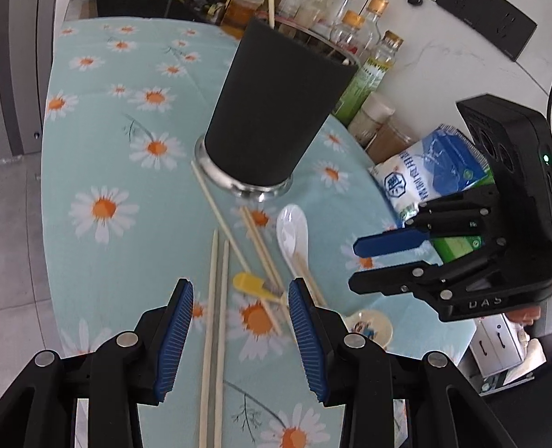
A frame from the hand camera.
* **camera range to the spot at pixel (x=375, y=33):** 16 inches
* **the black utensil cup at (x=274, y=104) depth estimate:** 9 inches
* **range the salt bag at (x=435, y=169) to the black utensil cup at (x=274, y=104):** 12 inches
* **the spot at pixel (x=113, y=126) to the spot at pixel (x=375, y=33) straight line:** 18 inches
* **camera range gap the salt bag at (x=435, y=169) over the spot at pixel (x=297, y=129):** 6 inches
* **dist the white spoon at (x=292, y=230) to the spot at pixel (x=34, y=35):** 48 inches
